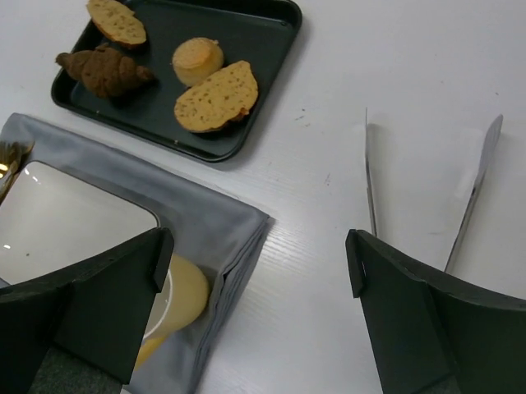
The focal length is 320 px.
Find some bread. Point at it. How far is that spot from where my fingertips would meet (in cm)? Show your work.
Where the fingertips would meet: at (257, 236), depth ≈ 14.9 cm
Bread: at (223, 98), depth ≈ 39.6 cm
Ahead = object depth - fingertip depth = 39.6 - 14.9 = 24.7 cm
Right of the fingertips ≈ -5.1 cm
Down from the fingertips ≈ -13.7 cm
Straight-line distance = √(ahead² + right² + down²) = √(24.7² + (-5.1)² + (-13.7)²) = 28.7 cm
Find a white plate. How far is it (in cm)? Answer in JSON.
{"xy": [59, 221], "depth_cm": 42.5}
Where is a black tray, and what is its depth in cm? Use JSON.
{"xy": [255, 32], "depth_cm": 44.1}
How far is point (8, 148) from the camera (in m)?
0.49
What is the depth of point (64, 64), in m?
0.43
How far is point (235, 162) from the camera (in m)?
0.40
